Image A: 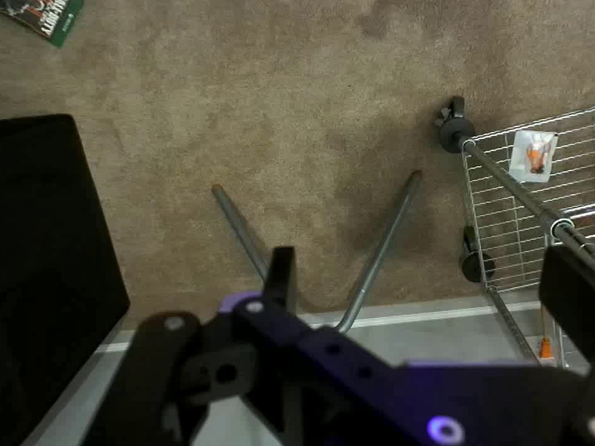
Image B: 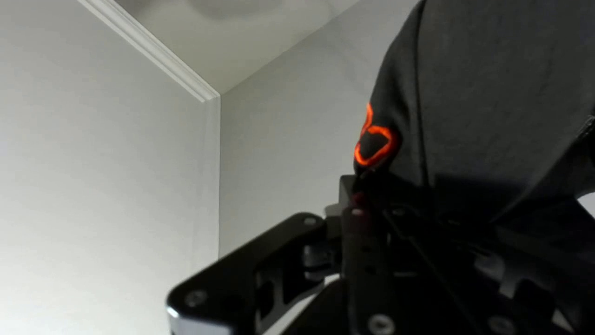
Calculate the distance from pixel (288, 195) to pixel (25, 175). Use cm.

61.5

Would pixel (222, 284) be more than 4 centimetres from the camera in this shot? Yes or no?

Yes

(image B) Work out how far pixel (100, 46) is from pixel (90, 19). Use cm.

10.6

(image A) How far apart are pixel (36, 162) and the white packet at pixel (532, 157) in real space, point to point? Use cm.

114.1

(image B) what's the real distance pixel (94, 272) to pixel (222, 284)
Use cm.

81.2

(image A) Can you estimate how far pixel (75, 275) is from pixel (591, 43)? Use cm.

144.5

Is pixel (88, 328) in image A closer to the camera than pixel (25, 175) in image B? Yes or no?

No

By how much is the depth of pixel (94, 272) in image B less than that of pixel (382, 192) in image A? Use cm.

52.8

